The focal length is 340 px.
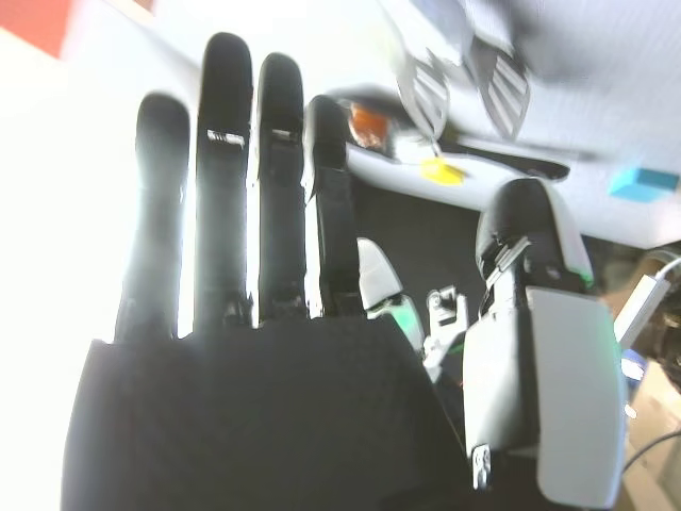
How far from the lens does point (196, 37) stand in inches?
11.99

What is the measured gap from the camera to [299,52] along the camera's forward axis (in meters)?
0.278

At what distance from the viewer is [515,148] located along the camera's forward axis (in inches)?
13.37
